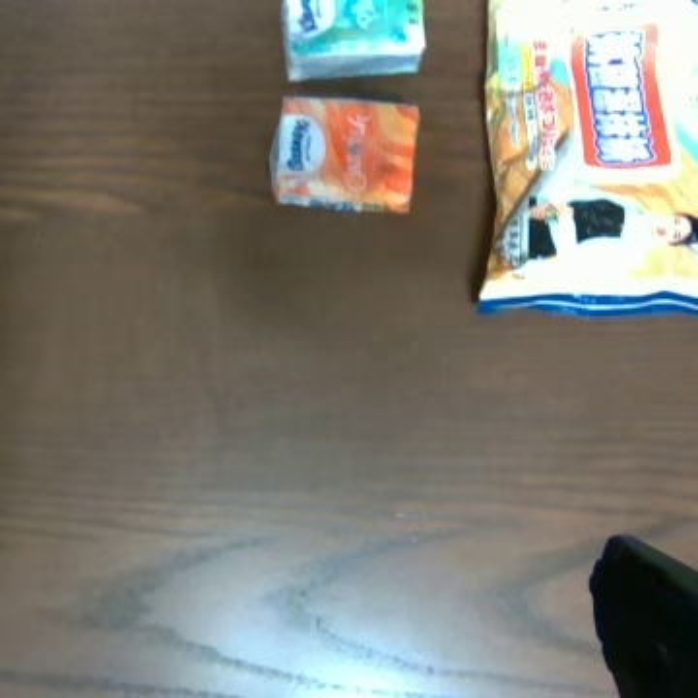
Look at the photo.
[INFO] the orange Kleenex pack seen at (346, 138) physical width: 7 cm.
[INFO] depth at the orange Kleenex pack seen at (346, 138): 33 cm.
[INFO] the mint-green packet seen at (349, 37) range from camera: 33 cm.
